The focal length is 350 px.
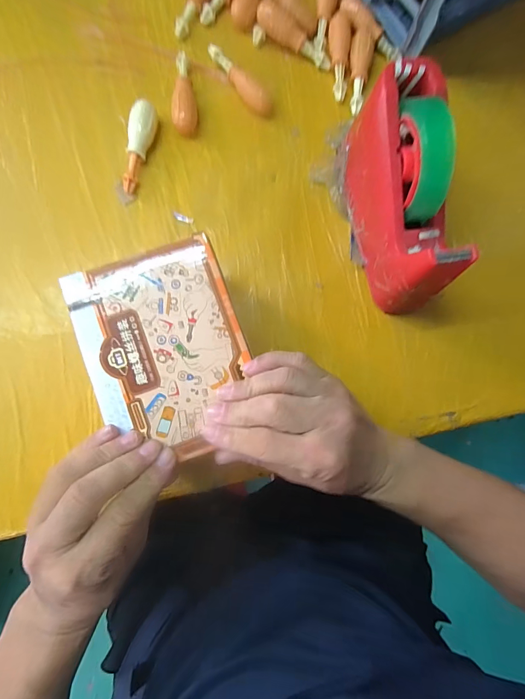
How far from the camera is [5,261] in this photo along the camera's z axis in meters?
0.363

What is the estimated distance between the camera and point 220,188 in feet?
1.273

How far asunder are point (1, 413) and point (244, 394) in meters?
0.253

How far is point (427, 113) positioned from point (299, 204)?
14.3cm

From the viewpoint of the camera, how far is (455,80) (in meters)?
0.434

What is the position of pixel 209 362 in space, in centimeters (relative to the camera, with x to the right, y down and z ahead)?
(-4.0, 1.0, 26.6)

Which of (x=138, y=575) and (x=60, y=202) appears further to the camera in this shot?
(x=138, y=575)

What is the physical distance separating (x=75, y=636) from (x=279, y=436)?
20.6 cm

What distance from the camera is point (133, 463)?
0.769ft

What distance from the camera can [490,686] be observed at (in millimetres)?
238

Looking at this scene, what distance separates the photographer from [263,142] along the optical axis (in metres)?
0.397

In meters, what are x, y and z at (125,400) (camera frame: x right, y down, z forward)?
(-0.099, 0.037, 0.256)

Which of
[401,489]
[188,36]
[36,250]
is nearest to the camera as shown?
[401,489]

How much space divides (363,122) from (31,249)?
35.3cm

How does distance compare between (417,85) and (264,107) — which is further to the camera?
(264,107)

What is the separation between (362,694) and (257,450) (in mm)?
165

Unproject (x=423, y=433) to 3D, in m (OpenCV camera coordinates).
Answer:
(0.170, 0.089, 0.375)

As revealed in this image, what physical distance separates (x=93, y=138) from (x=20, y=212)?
112 millimetres

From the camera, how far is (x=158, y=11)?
1.344 feet

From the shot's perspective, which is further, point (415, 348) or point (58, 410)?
point (415, 348)

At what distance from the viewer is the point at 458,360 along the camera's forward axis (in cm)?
38.3

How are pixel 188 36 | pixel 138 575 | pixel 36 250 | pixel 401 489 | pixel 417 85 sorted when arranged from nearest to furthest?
pixel 401 489, pixel 417 85, pixel 36 250, pixel 188 36, pixel 138 575

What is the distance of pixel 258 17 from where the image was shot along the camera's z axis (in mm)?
395
